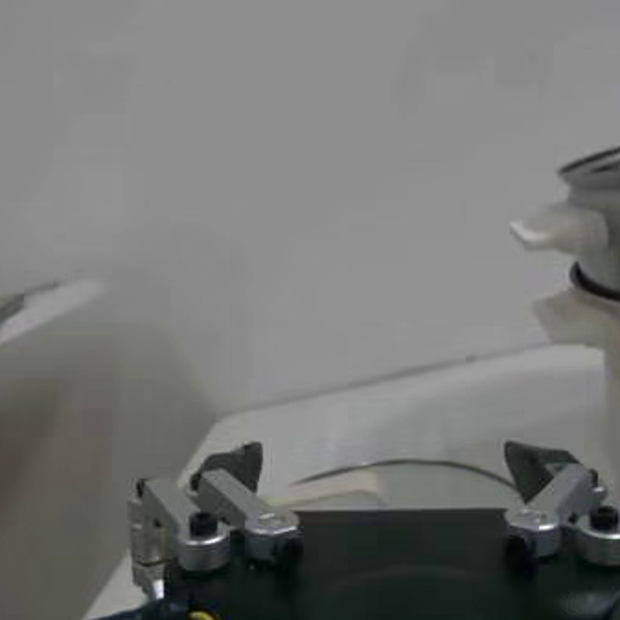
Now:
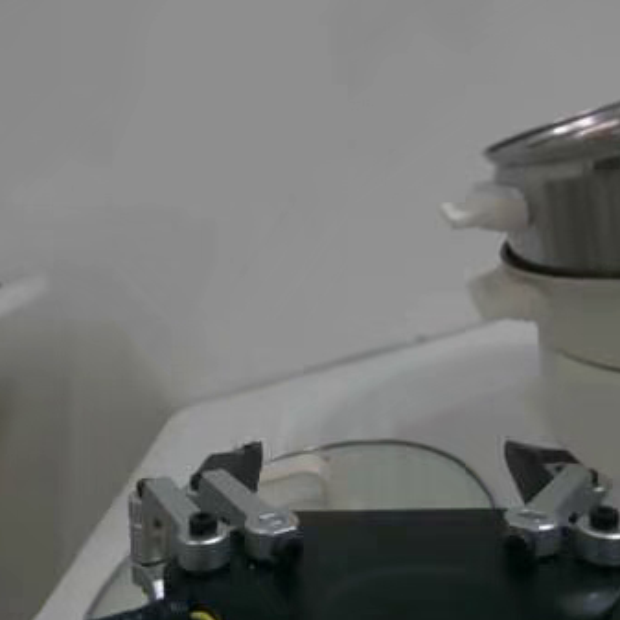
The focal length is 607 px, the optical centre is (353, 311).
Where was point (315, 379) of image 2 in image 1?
[362, 393]
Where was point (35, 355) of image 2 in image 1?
[87, 355]
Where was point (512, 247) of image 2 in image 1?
[583, 270]
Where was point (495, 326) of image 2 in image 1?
[555, 350]
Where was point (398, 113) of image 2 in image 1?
[459, 128]
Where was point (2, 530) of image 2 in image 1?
[45, 525]
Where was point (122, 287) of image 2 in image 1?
[175, 292]
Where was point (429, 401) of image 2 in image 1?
[481, 423]
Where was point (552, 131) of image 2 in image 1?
out of view
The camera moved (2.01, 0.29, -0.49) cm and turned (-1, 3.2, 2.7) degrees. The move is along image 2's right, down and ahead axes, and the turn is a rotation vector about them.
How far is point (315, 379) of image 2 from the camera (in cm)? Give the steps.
Same point in image 1: (362, 393)
Lens distortion: small
Without the rotation = (362, 393) rotated by (1, -3.2, -2.7) degrees = (332, 383)
Disparity in x = 332 - 315 = 17 px
Pixels from centre = 332 - 353 = -21 px
Depth = (focal length * move right - pixels from centre * move ahead) / disparity = (607 * 2.01 - (-21) * (-0.49)) / 17 = (1220.07 - 10.29) / 17 = 1209.78 / 17 = 71.2 cm
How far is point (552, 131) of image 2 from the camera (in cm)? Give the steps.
Same point in image 1: out of view, so can't triangulate
Depth by eye ≈ 47.2 cm
